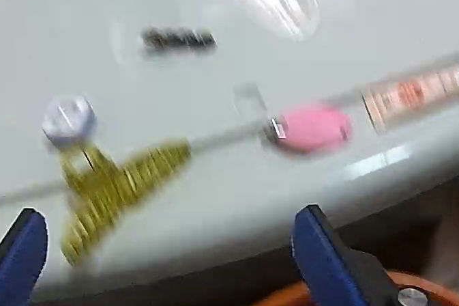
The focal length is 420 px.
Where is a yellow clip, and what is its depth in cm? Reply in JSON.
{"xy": [115, 193], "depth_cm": 24.4}
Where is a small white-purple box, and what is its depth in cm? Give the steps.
Position in the image: (69, 119)
Edge pixels: (41, 129), (96, 116)
Size in the image = sqrt((96 - 41)**2 + (129 - 116)**2) = 57 px
Actual size ~ 4.1 cm
Distance = focal length * actual size / size in the image = 420 * 4.1 / 57 = 30.2 cm
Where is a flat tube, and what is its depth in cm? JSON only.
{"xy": [415, 94], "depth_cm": 24.2}
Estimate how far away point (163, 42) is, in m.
0.339
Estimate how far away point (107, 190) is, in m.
0.242
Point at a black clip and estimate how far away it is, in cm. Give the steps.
Position in the image: (180, 41)
Edge pixels: (142, 40), (214, 40)
Size in the image = 214 - 142 = 72 px
Actual size ~ 6.0 cm
Distance = focal length * actual size / size in the image = 420 * 6.0 / 72 = 35.0 cm
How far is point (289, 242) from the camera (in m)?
0.231
